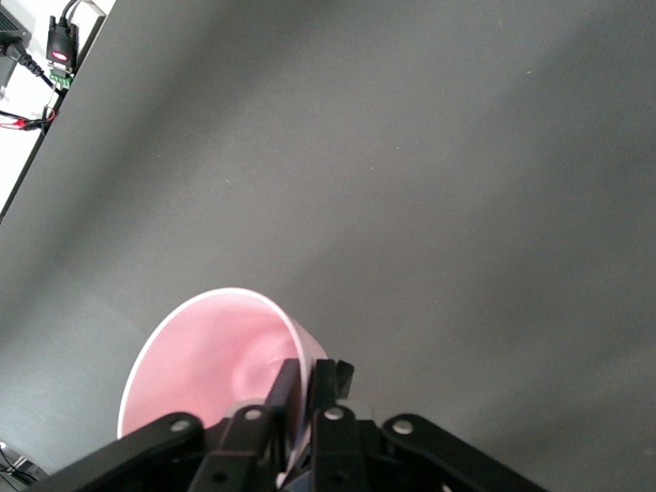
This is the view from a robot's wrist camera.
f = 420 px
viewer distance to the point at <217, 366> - 203 mm
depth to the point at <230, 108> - 540 mm
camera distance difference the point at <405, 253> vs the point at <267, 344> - 369 mm
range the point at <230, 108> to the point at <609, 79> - 438 mm
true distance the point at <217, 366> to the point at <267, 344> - 27 mm
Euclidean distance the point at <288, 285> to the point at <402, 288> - 176 mm
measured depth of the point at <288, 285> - 654 mm
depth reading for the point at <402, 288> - 614 mm
